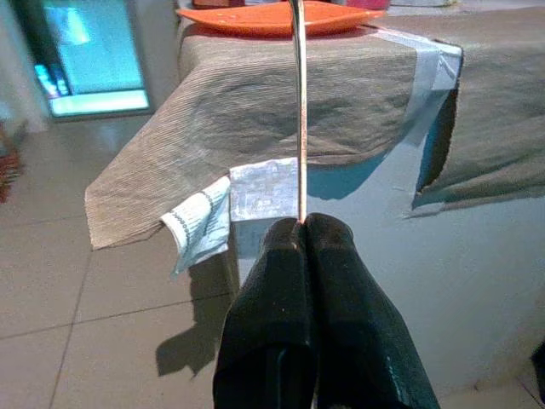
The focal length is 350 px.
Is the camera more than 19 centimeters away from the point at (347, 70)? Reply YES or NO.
YES
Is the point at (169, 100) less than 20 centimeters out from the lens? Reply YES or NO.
NO
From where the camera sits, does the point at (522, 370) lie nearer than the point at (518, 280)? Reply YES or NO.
NO
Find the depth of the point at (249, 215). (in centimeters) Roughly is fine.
32
